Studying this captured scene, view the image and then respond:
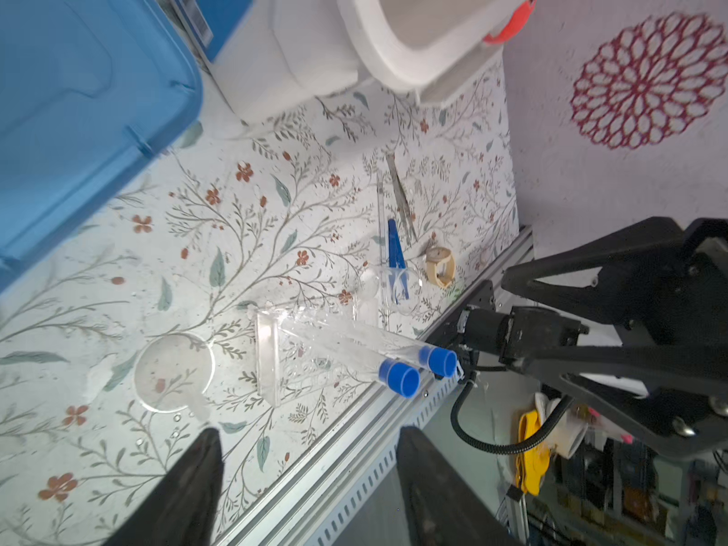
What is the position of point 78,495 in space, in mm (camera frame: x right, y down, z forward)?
(-201, 149, 186)

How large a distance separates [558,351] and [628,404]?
1.86 inches

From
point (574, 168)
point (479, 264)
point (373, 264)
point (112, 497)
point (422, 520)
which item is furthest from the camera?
point (574, 168)

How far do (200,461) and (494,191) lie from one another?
0.623 m

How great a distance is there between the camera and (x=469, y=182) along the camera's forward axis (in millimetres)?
535

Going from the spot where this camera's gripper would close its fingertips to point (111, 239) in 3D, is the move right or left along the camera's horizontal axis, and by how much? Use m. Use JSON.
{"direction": "left", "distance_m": 0.161}

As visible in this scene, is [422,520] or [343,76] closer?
[422,520]

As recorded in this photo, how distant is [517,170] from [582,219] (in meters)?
0.151

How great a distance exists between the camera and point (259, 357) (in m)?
0.279

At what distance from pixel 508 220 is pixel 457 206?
0.194m

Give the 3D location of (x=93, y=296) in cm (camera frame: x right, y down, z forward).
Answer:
(-18.7, 1.5, 18.4)

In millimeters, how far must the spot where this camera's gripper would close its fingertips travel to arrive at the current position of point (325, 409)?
273

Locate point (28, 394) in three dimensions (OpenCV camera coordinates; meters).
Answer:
(-0.215, 0.074, 0.163)

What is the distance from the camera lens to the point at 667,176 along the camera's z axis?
1.920 ft

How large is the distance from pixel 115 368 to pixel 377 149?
1.095 ft

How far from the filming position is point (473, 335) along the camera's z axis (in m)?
0.514

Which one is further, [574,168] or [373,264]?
[574,168]

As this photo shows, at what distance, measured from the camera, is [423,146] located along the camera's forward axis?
0.440 m

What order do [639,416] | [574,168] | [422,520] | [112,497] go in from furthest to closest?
1. [574,168]
2. [112,497]
3. [639,416]
4. [422,520]

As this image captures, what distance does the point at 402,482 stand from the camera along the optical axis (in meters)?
0.098

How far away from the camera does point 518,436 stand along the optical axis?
0.793 meters

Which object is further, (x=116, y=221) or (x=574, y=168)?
(x=574, y=168)

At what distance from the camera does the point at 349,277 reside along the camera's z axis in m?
0.357

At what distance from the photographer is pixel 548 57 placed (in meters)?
0.602

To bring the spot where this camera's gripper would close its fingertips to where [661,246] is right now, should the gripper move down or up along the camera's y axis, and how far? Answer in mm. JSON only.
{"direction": "up", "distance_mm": 63}

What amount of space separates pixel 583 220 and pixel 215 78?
2.333 ft

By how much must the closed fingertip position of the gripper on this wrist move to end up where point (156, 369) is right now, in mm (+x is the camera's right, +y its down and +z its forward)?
(-146, 21, 124)
